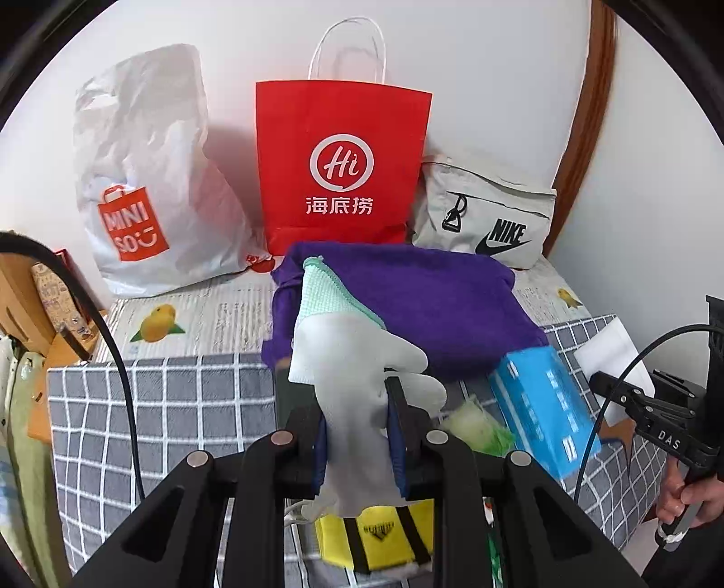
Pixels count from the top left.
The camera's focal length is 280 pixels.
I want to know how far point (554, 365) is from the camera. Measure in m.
about 0.265 m
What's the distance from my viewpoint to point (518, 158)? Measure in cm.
about 50.7 cm
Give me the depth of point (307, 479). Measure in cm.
about 6.6 cm
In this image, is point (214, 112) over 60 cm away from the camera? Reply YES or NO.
NO
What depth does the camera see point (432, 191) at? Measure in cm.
about 41.4 cm
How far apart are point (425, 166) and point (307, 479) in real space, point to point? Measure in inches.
about 18.4 in
